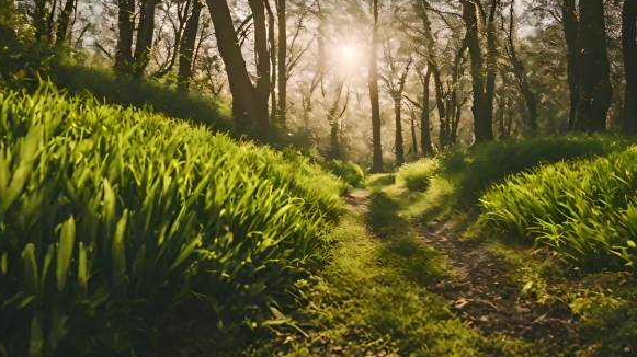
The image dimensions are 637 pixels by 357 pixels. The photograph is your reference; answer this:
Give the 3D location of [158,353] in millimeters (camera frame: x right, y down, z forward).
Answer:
(-832, 909, 2305)

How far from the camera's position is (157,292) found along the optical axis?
242 centimetres

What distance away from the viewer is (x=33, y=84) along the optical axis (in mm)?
5678

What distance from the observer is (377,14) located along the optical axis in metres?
23.1

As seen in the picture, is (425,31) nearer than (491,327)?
No

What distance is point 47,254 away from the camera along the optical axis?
1.94m

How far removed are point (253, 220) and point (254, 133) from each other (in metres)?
6.89

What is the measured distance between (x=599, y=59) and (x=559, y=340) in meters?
9.39

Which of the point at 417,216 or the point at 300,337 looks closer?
the point at 300,337

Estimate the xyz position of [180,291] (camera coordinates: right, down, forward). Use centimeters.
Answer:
(-76, 63, 244)

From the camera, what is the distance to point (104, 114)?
4.48 m

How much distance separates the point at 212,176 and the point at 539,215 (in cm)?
313

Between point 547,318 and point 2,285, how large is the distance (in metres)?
3.07

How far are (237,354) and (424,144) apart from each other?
29.8 m

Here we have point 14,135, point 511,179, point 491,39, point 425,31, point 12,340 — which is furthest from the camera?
point 425,31

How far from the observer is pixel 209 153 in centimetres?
489

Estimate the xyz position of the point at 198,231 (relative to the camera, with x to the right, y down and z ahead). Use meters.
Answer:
(-0.78, 0.35, 2.88)

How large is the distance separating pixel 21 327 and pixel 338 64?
35.8m

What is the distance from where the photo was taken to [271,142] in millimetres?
10388

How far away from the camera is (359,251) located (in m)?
4.31

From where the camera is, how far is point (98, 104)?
501 cm

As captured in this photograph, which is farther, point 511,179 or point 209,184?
point 511,179

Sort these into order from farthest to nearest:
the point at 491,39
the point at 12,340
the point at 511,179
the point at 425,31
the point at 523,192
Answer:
1. the point at 425,31
2. the point at 491,39
3. the point at 511,179
4. the point at 523,192
5. the point at 12,340
